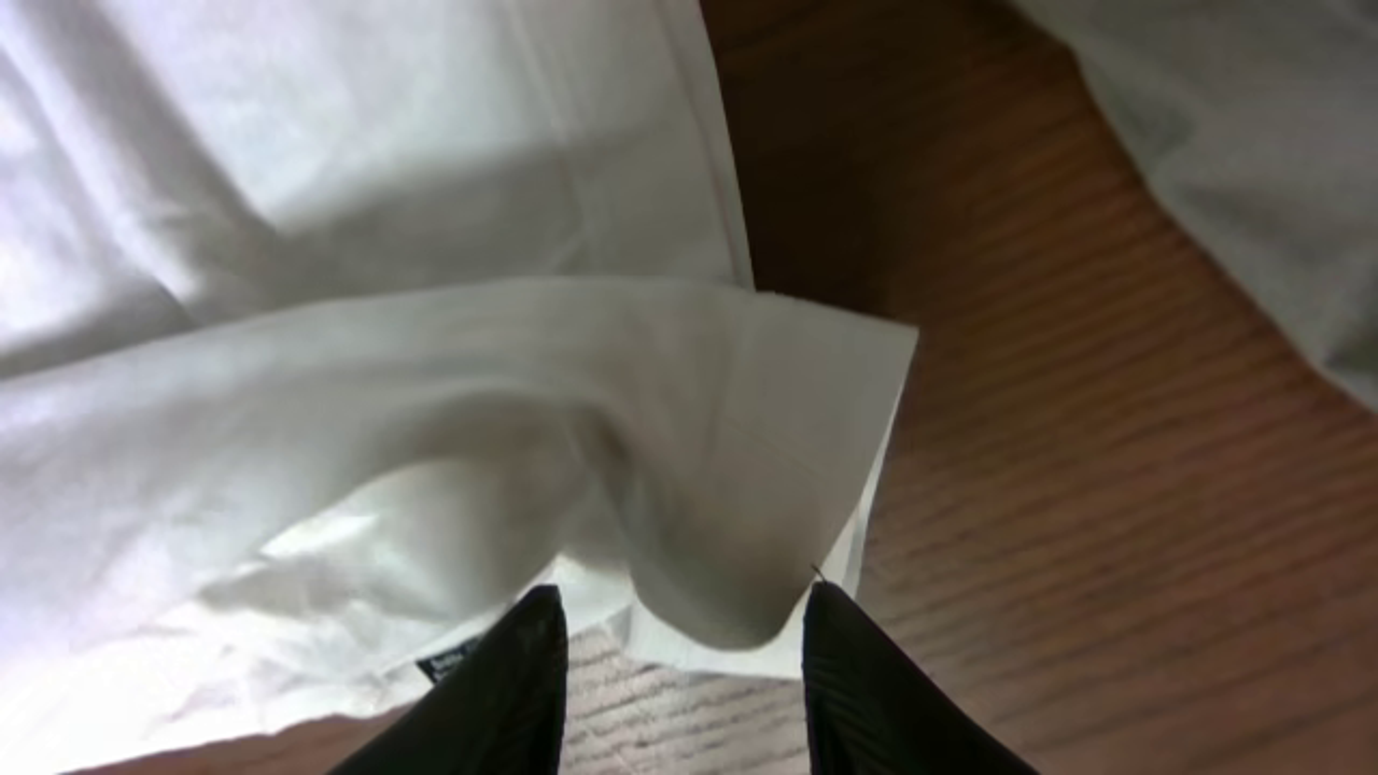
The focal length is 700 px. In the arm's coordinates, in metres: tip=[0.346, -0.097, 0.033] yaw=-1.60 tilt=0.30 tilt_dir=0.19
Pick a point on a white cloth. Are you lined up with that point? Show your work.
White cloth: at (347, 433)
Going straight down, the gripper lands at: (697, 534)
Offset right in the image ~ -0.070 m
Offset up in the image ~ 0.019 m
Image right, in the arm's axes = (cos(yaw), sin(yaw)) = (cos(-1.60), sin(-1.60)) = (-0.029, -1.000)
Image up, in the arm's axes = (-sin(yaw), cos(yaw)) = (1.000, -0.029)
Move = offset right * image right + offset up * image up = -0.070 * (-0.029, -1.000) + 0.019 * (1.000, -0.029) = (0.021, 0.069) m
New position = tip + move = (0.346, -0.097) + (0.021, 0.069) = (0.367, -0.028) m
Length of the move = sqrt(0.021**2 + 0.069**2) = 0.072 m
Lined up (within 0.02 m)? 0.072 >= 0.02, so no
